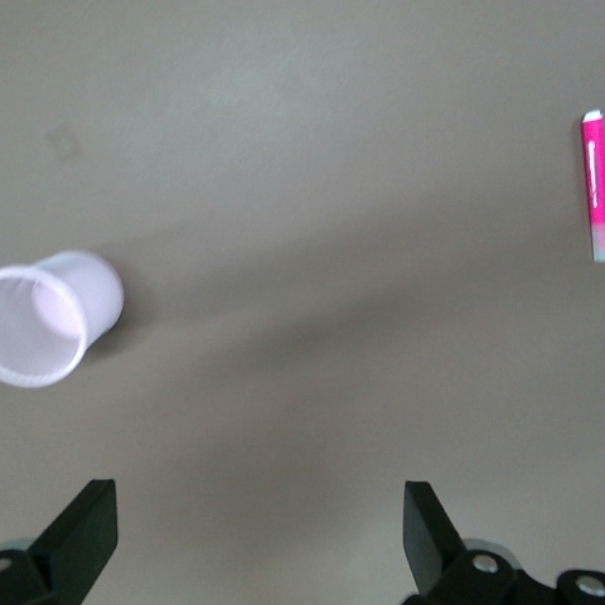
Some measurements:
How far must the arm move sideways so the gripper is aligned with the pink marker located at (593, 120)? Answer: Right by 26.6 centimeters.
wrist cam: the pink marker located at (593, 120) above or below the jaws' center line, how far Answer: Up by 20.0 centimeters.
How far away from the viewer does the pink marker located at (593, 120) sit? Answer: 41.3 centimeters.
